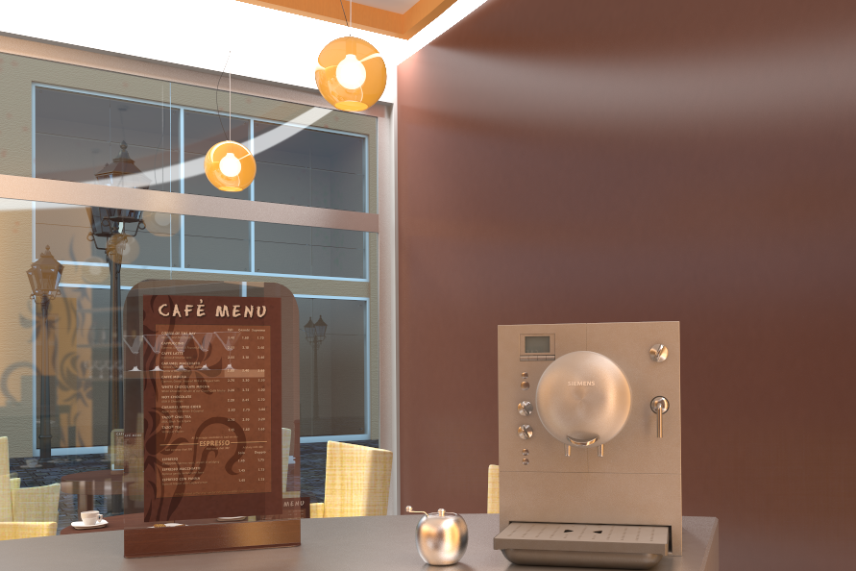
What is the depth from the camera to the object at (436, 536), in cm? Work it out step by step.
Opposite edges: (406, 507), (461, 558)
Physical size across the line of sight ≈ 10.6 cm
Apparent size = √((461 - 406)² + (558 - 507)²) = 75 px
Focal length ≈ 850 px
Depth = focal length · physical size / apparent size = 850 · 10.6 / 75 = 120.1 cm
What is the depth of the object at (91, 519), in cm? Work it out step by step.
Opposite edges: (70, 524), (106, 520)
Physical size across the line of sight ≈ 17.0 cm
Apparent size = √((106 - 70)² + (524 - 520)²) = 36 px
Depth = focal length · physical size / apparent size = 850 · 17.0 / 36 = 401.4 cm
